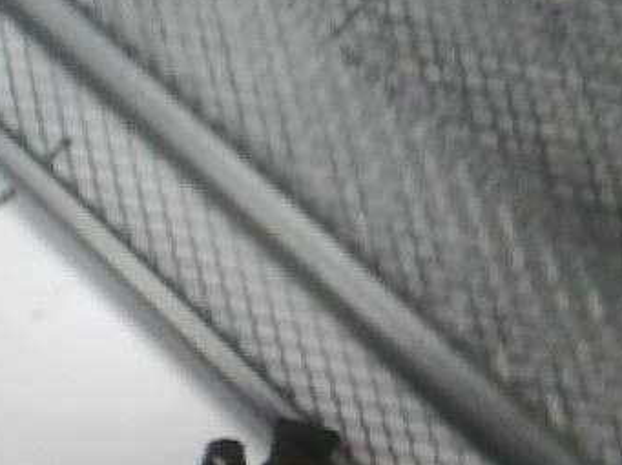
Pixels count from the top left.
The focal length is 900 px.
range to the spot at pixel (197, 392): 175 mm
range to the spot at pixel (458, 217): 188 mm
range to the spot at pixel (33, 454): 168 mm
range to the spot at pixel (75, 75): 145 mm
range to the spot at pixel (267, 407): 172 mm
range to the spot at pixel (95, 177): 184 mm
